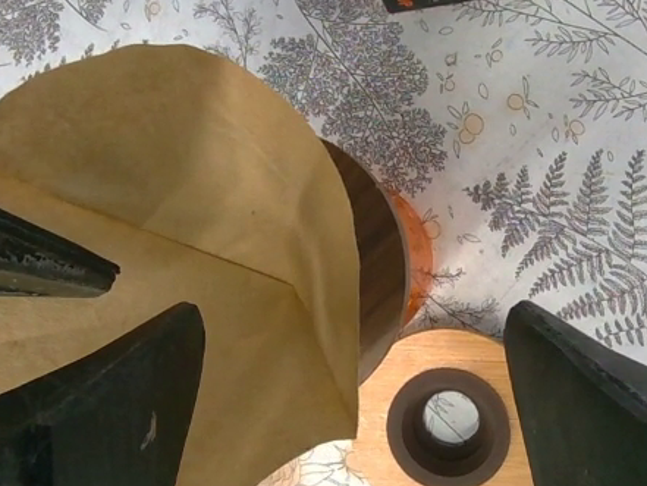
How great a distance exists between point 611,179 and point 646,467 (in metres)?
0.269

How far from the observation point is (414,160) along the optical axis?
34.2 cm

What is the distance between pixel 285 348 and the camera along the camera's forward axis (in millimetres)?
182

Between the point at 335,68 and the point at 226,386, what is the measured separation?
0.228 meters

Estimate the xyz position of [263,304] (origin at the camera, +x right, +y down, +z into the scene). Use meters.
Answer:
(-0.019, 0.020, 0.207)

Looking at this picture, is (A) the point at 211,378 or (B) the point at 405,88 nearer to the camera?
(A) the point at 211,378

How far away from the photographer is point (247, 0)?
0.368 meters

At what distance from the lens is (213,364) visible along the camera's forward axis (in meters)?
0.186

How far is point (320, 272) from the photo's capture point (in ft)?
0.459

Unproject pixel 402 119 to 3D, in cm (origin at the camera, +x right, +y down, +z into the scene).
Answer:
(4.3, -6.7, 34.4)

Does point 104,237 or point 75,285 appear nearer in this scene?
point 75,285

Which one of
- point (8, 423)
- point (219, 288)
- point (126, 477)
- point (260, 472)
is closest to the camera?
point (8, 423)

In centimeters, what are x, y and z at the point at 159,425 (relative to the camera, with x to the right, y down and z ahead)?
(-3.0, 3.3, 11.9)

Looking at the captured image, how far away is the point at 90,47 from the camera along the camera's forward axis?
397mm

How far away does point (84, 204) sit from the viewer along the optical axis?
17.7 cm

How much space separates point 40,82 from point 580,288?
268 mm

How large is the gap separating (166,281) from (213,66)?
0.078 m

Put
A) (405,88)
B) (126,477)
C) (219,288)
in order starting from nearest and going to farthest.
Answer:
(126,477)
(219,288)
(405,88)

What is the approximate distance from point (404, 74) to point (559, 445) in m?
0.267

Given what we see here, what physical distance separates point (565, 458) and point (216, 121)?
105 mm

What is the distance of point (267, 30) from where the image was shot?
0.365 meters

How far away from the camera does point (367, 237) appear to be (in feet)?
0.669
